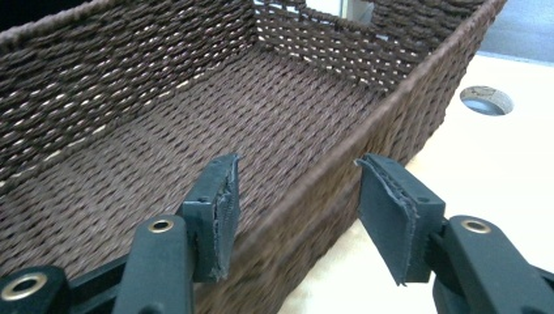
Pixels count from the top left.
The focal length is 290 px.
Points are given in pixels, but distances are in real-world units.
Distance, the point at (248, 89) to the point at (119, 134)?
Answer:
0.138m
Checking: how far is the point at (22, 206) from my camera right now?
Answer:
0.230m
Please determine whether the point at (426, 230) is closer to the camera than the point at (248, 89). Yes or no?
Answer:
Yes
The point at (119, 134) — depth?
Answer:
0.277m
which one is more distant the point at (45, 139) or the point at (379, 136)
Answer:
The point at (45, 139)
